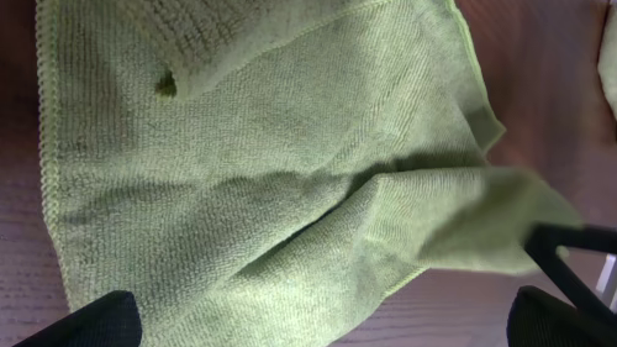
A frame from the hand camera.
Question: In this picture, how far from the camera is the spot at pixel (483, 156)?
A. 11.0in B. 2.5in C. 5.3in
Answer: A

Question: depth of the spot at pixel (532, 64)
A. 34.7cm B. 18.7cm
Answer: A

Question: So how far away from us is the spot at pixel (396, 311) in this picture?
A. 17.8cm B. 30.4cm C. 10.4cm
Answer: B

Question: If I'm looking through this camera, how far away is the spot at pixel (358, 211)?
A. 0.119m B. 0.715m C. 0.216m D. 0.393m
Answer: C

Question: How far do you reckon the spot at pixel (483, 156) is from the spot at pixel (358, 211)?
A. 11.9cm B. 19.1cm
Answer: A

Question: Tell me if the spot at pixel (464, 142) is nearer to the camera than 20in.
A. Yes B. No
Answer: A

